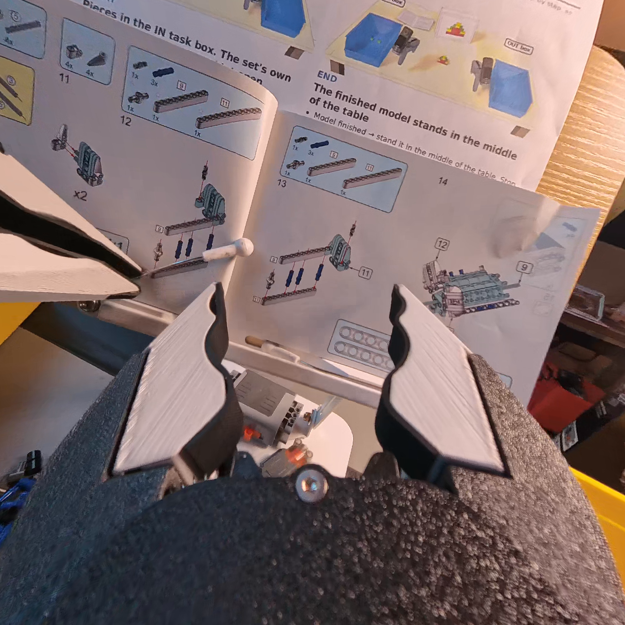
Input: Tell me how far into the scene the spot at (241, 98) sits, measured from the camera. Use cm. Roughly is fine. Write numbers in words.
Output: thirteen centimetres
Input: Tell me how far into the scene the spot at (237, 28) sits, measured from the camera. Use cm. Roughly is fine. Write numbers in words.
Output: fifteen centimetres
Input: Tell me how far into the scene the spot at (597, 215) sits, measured from the camera. Use cm. Roughly is fine. Write numbers in words.
Output: fourteen centimetres
Input: Tell me how far into the scene the spot at (280, 275) sits, measured from the camera. Use cm. Roughly is fine. Write numbers in words.
Output: fifteen centimetres
Input: Tell me how far into the scene the spot at (432, 286) sits, measured from the camera. Use cm. Roughly is fine. Write numbers in words.
Output: fifteen centimetres
Input: Tell me how far into the scene the spot at (468, 375) sits, measured from the camera. Use cm. Roughly is fine. Write numbers in words.
Output: eight centimetres
Input: depth of the spot at (20, 404)
Use cm. Roughly is fine. Write numbers in words.
Output: twenty-five centimetres
Input: what's the real distance the spot at (432, 286) to the spot at (597, 215)
Use cm. Roughly is fine. Write numbers in words.
Output: nine centimetres
